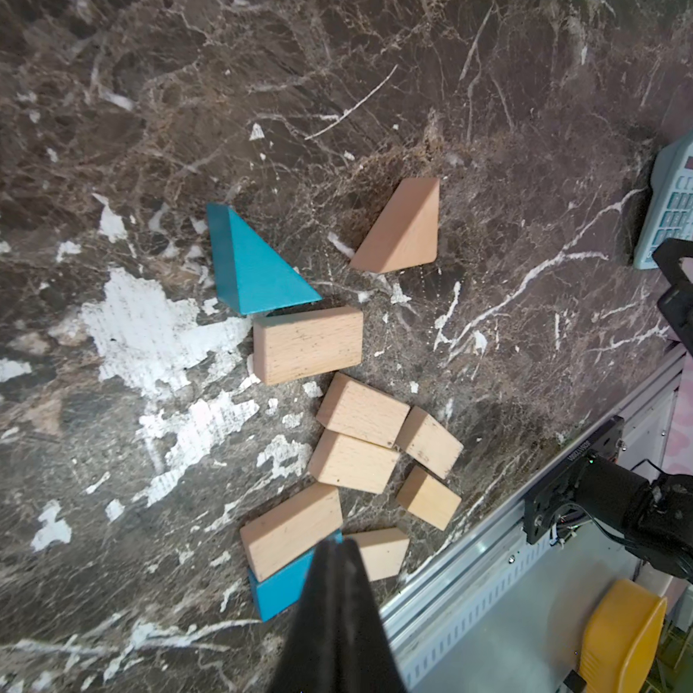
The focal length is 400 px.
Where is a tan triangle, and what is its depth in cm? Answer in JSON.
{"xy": [400, 242], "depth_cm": 20.3}
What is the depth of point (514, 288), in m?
0.321
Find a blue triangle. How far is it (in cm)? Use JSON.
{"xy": [258, 282], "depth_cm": 16.4}
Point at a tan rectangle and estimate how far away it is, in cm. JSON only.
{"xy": [301, 520], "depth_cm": 23.5}
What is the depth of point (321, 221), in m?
0.208
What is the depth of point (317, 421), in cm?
24.1
